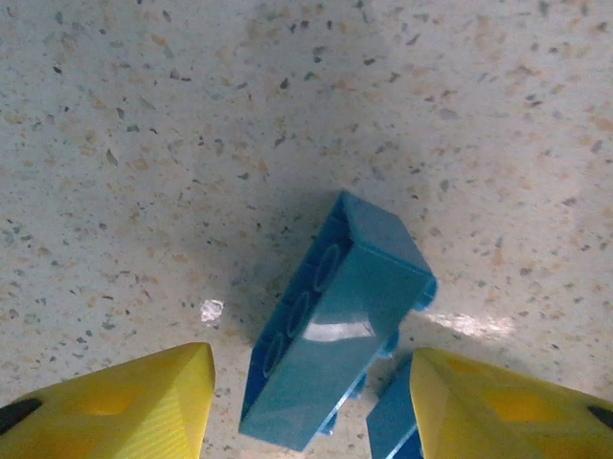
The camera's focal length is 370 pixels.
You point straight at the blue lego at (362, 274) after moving 1.1 cm to the right and 2.9 cm up.
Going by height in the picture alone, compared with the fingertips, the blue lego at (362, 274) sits higher.
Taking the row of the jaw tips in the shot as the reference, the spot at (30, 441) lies below it.
